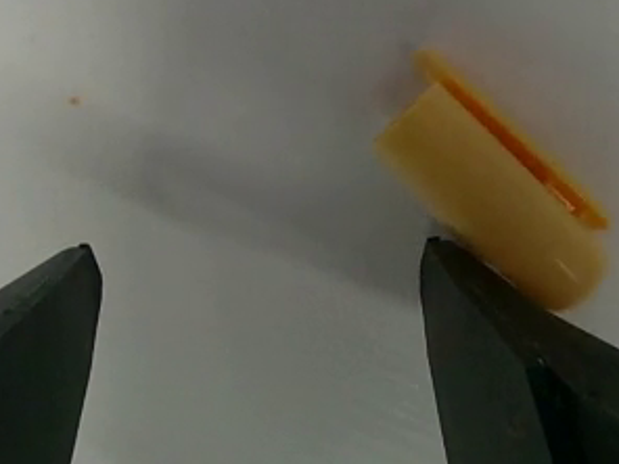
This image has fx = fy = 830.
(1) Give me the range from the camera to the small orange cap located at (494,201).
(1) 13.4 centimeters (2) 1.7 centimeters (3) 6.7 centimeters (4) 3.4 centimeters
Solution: (1)
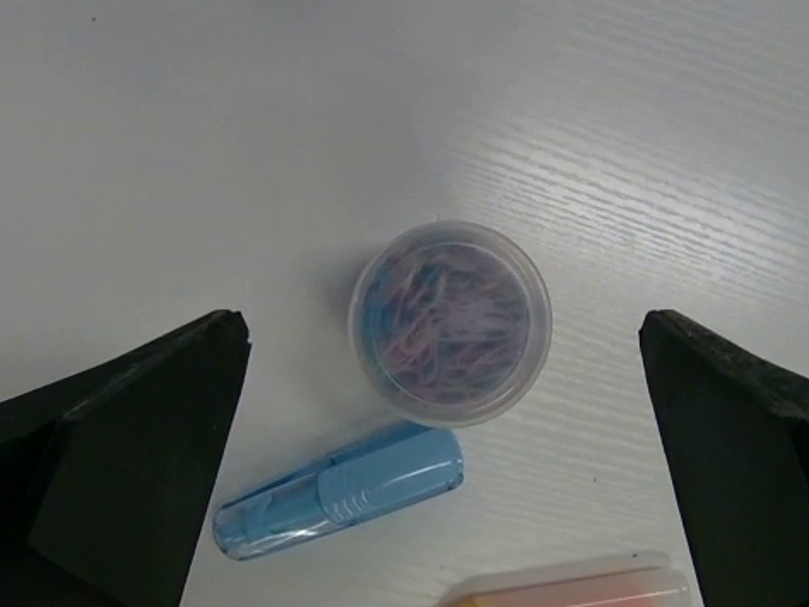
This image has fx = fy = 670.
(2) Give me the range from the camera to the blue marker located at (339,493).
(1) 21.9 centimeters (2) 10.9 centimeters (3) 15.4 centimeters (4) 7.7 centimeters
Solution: (1)
